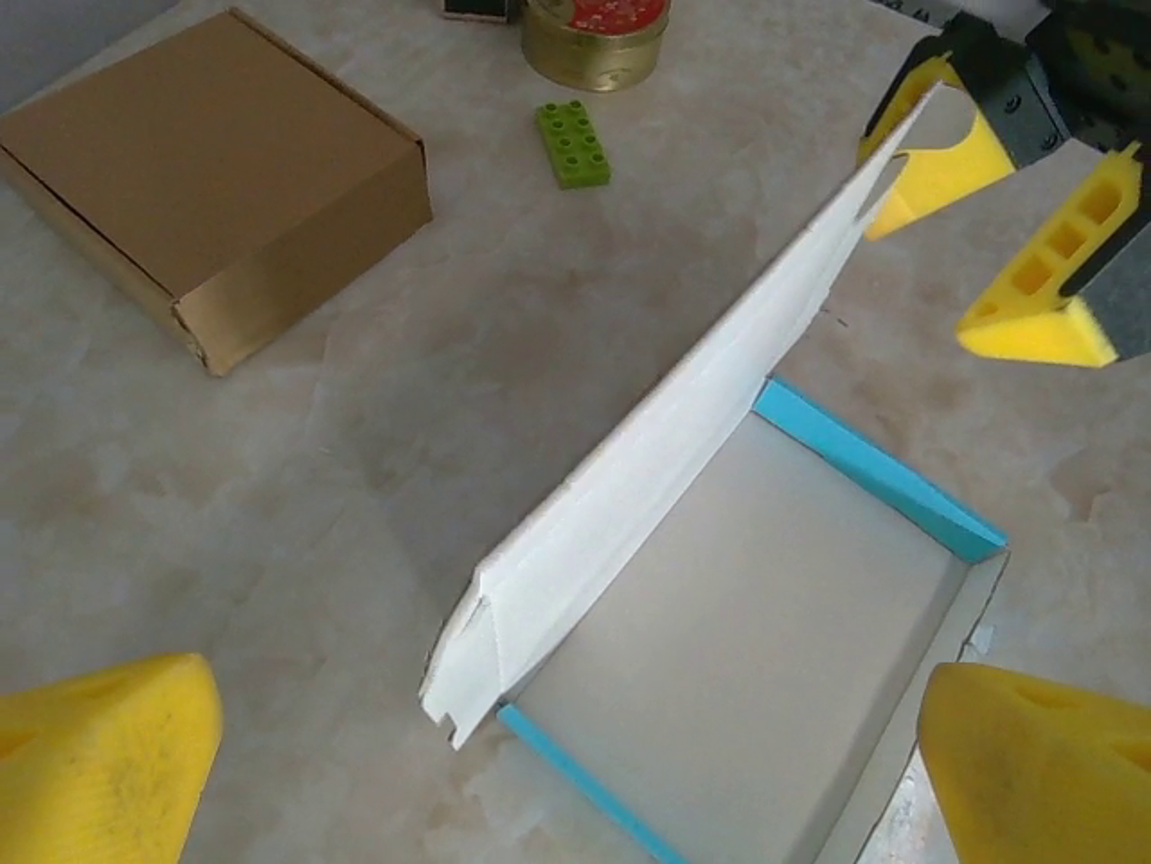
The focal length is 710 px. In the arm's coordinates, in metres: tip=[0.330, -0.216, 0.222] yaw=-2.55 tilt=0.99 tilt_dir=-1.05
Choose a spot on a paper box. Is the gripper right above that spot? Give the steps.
Paper box: at (738, 611)
Spot straight below the gripper: (514, 797)
Error right in the image: about 0.096 m
Error up in the image: about 0.075 m
Image right, in the arm's axes = (cos(yaw), sin(yaw)) = (cos(-2.55), sin(-2.55)) = (-0.830, -0.558)
Image up, in the arm's axes = (-sin(yaw), cos(yaw)) = (0.558, -0.830)
Move = error right * image right + error up * image up = 0.096 * (-0.830, -0.558) + 0.075 * (0.558, -0.830) = (-0.038, -0.116) m
Target = tip + move = (0.330, -0.216) + (-0.038, -0.116) = (0.292, -0.332) m
Distance to move = sqrt((-0.038)^2 + (-0.116)^2) = 0.122 m
Lined up (within 0.02 m)? 0.122 >= 0.02, so no
